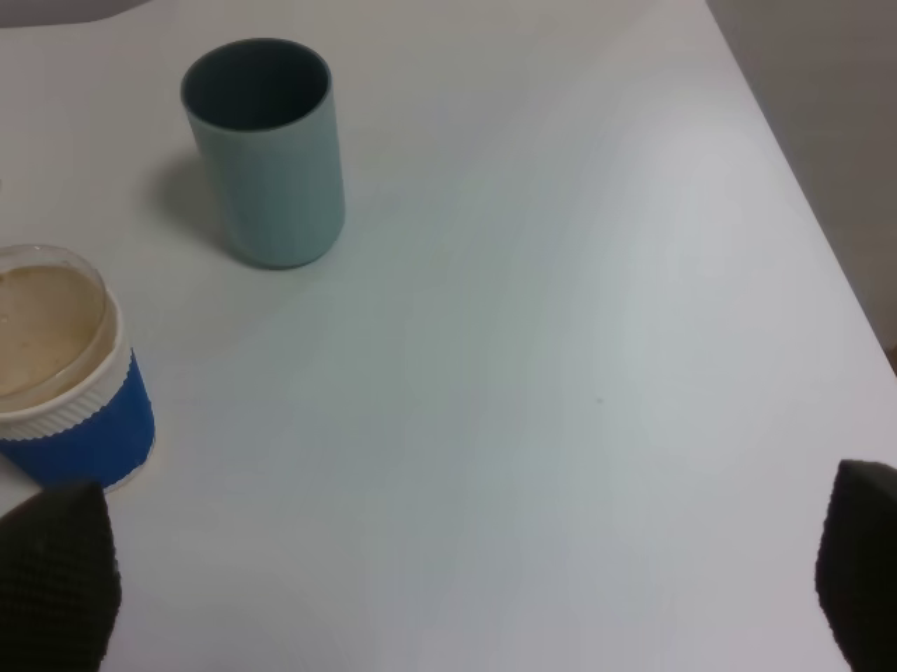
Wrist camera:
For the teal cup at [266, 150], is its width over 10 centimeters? No.
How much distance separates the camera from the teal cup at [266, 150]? The depth is 377 millimeters.
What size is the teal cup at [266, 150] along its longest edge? 113 millimeters or so.
